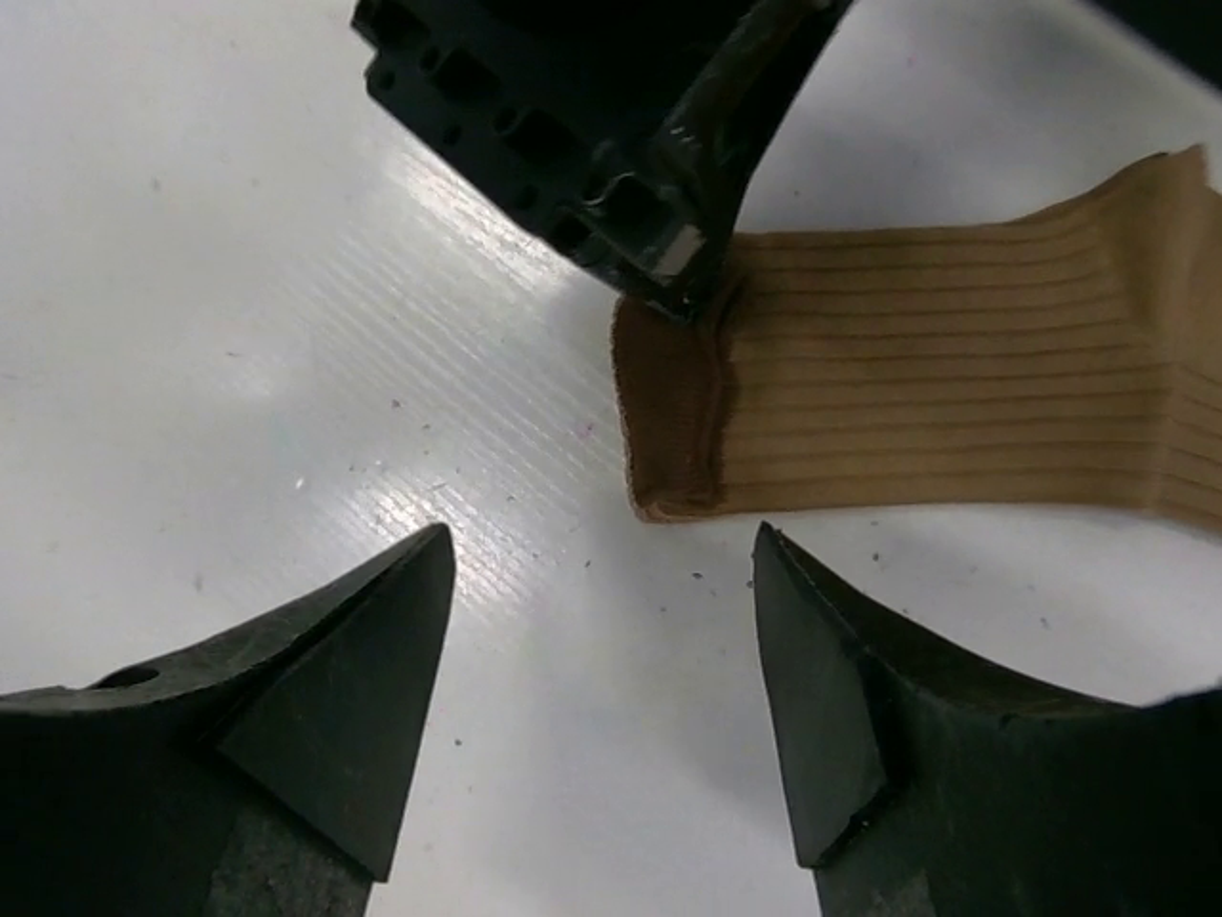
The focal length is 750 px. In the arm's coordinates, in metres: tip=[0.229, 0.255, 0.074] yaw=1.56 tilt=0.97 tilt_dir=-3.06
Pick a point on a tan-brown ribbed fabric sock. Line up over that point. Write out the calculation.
Tan-brown ribbed fabric sock: at (1024, 362)
Spot straight below the gripper: (641, 538)
Offset right in the image: about 0.103 m
Offset up in the image: about 0.047 m
Image right, in the arm's axes = (cos(yaw), sin(yaw)) = (cos(1.56), sin(1.56)) = (0.011, 1.000)
Image up, in the arm's axes = (-sin(yaw), cos(yaw)) = (-1.000, 0.011)
Move = offset right * image right + offset up * image up = 0.103 * (0.011, 1.000) + 0.047 * (-1.000, 0.011) = (-0.046, 0.104) m
Target = tip + move = (0.229, 0.255) + (-0.046, 0.104) = (0.183, 0.359) m
Distance to move = sqrt((-0.046)^2 + 0.104^2) = 0.114 m
Lined up already (within 0.02 m)? 0.114 >= 0.02, so no
